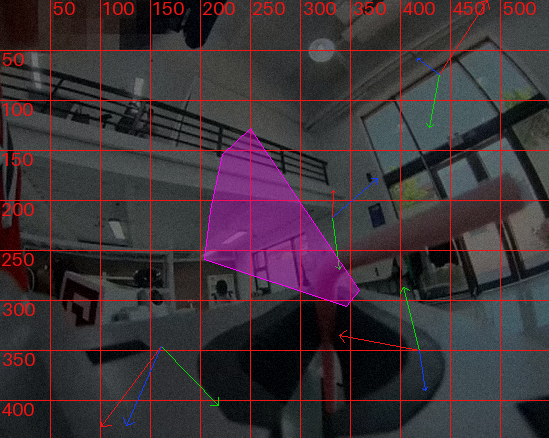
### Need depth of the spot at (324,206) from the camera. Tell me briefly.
Approximately 3.9 m.

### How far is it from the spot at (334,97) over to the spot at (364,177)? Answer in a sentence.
That's roughly 2.4 m.

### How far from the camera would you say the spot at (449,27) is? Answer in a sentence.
I'd estimate 1.7 m.

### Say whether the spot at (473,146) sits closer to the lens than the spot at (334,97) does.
Yep

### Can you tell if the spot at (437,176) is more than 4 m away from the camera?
Nope

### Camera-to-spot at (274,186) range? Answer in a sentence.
The camera is 3.4 m from the spot at (274,186).

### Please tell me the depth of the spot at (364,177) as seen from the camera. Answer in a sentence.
The camera is 3.7 m from the spot at (364,177).

